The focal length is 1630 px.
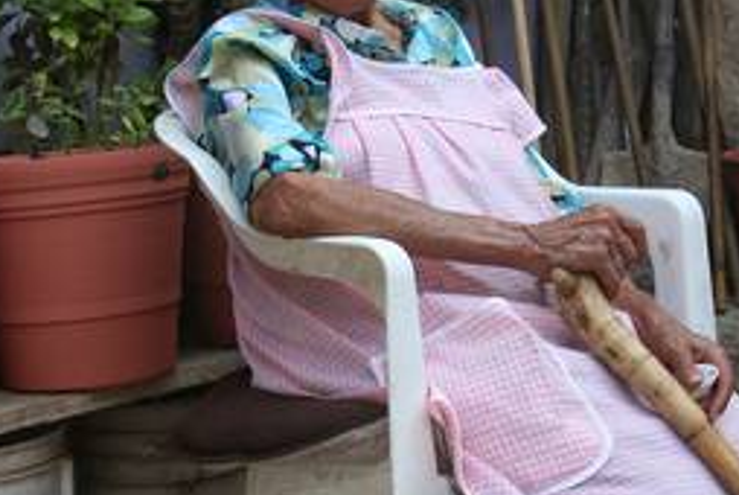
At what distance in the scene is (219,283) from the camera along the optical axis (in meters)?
2.72

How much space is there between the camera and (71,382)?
2.38 metres

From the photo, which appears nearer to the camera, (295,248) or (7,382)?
(295,248)

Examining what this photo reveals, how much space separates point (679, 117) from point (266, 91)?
6.57 feet

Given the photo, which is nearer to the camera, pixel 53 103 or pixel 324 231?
pixel 324 231

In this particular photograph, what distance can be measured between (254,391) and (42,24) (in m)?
0.74

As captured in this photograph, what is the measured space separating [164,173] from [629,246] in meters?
0.73

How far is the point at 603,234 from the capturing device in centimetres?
196

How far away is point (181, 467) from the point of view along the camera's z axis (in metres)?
2.59

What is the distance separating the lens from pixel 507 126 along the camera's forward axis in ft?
7.41

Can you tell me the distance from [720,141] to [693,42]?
0.23 m

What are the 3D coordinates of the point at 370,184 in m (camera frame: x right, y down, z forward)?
(0.00, -0.08, 2.05)

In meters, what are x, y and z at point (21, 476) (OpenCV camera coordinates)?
(-0.50, 0.33, 2.34)

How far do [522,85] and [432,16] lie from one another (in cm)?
126

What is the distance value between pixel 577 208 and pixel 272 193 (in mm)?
520

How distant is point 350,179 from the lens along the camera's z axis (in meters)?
2.06

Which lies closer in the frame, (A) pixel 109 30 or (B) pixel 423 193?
(B) pixel 423 193

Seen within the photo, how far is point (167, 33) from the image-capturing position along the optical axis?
294 cm

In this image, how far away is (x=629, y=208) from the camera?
232cm

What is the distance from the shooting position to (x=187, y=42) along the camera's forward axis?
2897 mm

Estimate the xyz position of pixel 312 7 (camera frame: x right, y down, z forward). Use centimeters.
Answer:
(-8, -32, 220)
